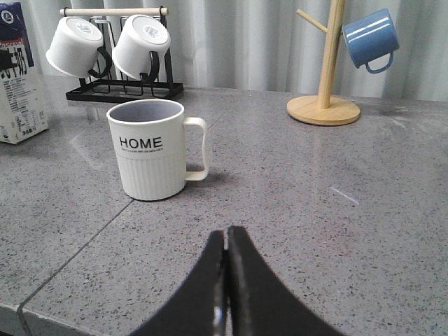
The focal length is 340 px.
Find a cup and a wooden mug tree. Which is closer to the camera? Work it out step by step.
Cup: pixel (147, 126), depth ≈ 34.4 cm
Wooden mug tree: pixel (325, 110), depth ≈ 61.6 cm
Compare the depths: 34.4 < 61.6
Closer to the camera: cup
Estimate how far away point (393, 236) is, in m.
0.333
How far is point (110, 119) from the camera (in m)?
0.355
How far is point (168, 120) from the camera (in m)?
0.352
